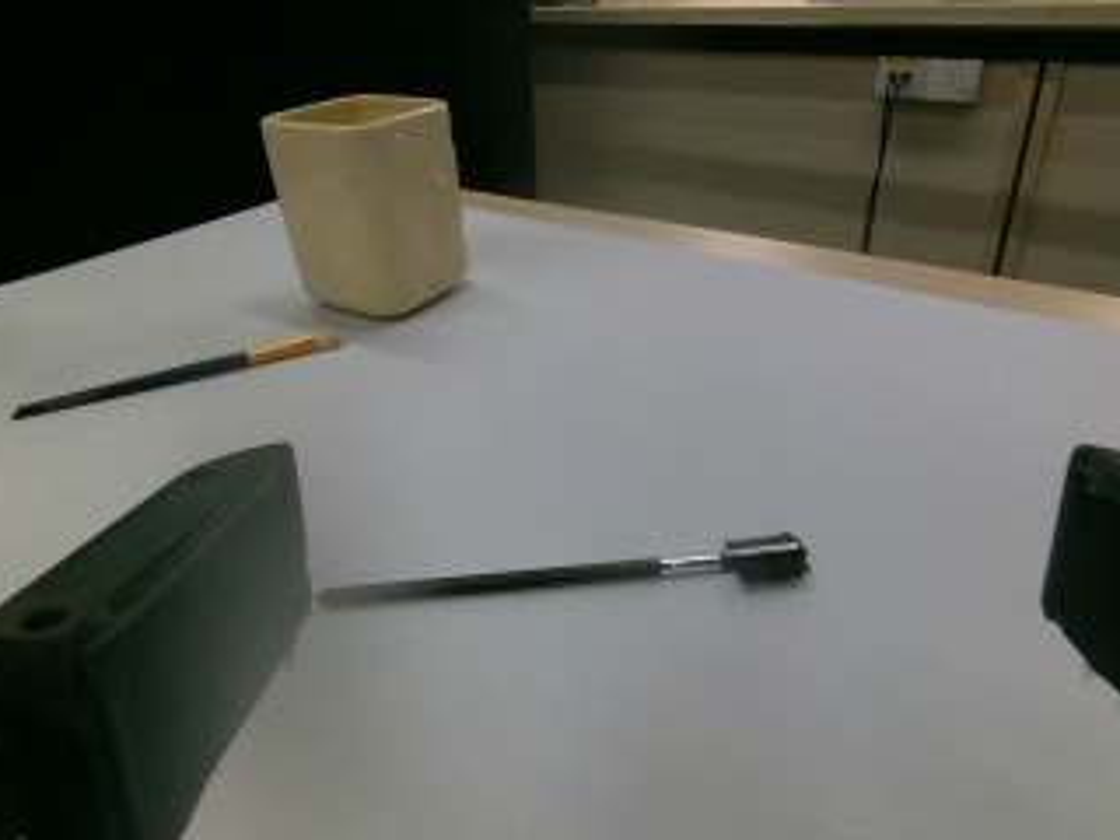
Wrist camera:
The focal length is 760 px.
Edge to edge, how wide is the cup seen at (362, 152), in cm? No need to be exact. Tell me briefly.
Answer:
To fit around the cup seen at (362, 152), the fingers should spread 10cm.
